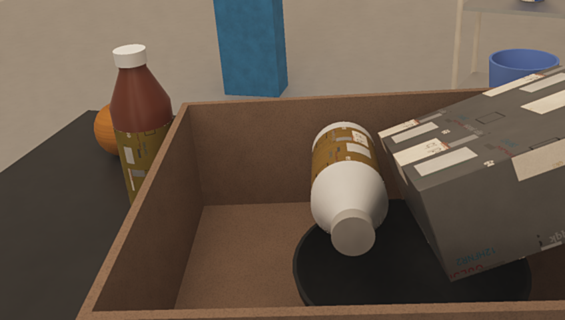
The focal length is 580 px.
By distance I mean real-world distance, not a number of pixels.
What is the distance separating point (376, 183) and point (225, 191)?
224 mm

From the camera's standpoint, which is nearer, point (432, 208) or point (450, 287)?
point (432, 208)

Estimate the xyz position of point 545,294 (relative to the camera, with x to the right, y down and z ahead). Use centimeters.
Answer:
(21.2, 10.8, 47.1)

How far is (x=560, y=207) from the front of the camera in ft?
1.100

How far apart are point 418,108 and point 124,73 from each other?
0.918 ft

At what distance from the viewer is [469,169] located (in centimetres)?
33.7

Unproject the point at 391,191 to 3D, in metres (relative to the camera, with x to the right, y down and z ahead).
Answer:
(0.113, 0.032, 0.606)

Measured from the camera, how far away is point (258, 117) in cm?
57.2

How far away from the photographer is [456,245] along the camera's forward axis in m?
0.343

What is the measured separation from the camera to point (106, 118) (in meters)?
0.711

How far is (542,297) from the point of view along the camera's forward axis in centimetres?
46.7

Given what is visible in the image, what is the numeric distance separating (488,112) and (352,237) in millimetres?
150

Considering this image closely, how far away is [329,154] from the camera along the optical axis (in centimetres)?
47.4

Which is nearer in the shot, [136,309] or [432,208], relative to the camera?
[432,208]

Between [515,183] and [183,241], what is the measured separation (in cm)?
30.2

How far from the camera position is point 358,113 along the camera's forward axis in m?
0.566

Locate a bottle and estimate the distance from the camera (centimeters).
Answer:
(347, 187), 42.2 centimeters
